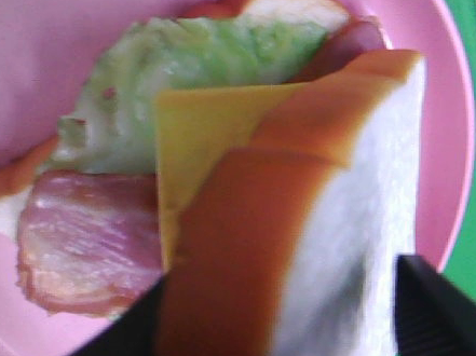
the bacon at 89,236 horizontal side vs hand	left
camera range to the bacon at 89,236	6 inches
